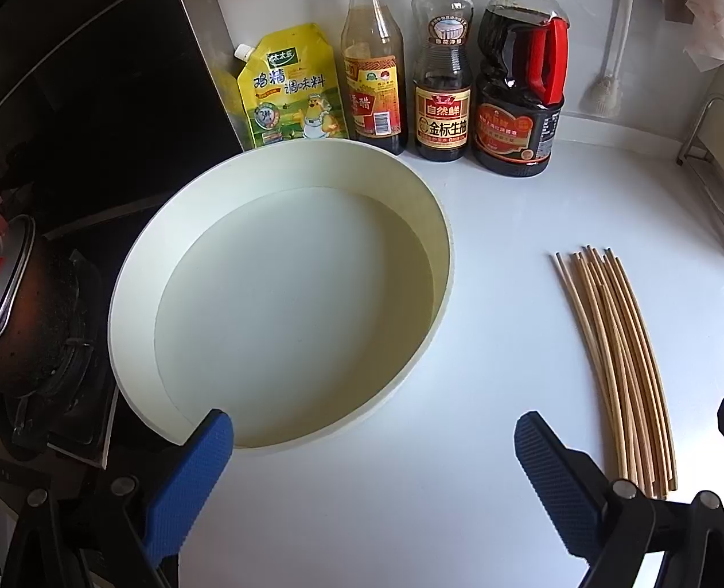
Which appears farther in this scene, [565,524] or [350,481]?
[350,481]

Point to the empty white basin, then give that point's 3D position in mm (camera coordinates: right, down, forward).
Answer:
(284,309), at (-65, 12, 287)

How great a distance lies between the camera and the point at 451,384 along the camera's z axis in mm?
260

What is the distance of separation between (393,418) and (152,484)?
0.209 meters

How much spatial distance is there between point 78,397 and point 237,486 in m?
0.217

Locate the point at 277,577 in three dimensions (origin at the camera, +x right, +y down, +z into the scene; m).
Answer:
(-0.066, 0.210, 0.193)

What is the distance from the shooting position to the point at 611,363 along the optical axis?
0.236m

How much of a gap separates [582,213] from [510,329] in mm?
183

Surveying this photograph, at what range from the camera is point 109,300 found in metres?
0.313

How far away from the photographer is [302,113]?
39.6cm

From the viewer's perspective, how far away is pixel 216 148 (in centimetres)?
38.6

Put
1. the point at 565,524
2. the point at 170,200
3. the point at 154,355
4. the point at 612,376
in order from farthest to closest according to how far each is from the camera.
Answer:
the point at 170,200 > the point at 154,355 > the point at 612,376 > the point at 565,524

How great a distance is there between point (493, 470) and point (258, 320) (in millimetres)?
220

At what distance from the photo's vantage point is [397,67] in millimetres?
315

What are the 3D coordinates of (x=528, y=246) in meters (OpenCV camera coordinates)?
(0.164, -0.049, 0.319)

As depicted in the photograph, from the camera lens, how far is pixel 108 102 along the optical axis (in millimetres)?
303

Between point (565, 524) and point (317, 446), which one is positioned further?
point (317, 446)

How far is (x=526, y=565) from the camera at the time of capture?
0.175 meters
